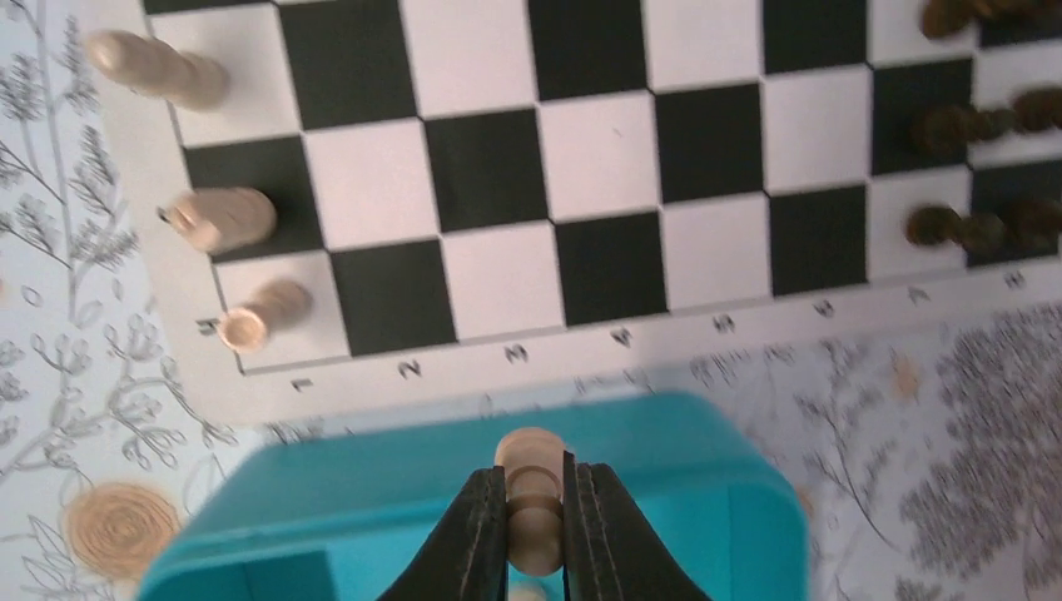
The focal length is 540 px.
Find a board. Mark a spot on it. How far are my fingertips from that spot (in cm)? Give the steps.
Where the fingertips would meet: at (544, 496), depth ≈ 9.5 cm
Board: at (501, 269), depth ≈ 18.1 cm
Ahead = object depth − fingertip depth = 18.1 − 9.5 = 8.6 cm
Right of the fingertips ≈ -1.3 cm
Down from the fingertips ≈ -4.6 cm
Total distance = √(ahead² + right² + down²) = √(8.6² + (-1.3)² + (-4.6)²) = 9.8 cm
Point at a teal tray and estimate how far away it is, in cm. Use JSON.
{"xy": [714, 513], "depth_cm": 20.8}
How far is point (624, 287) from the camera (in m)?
0.186
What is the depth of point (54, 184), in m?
0.166
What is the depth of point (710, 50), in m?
0.171
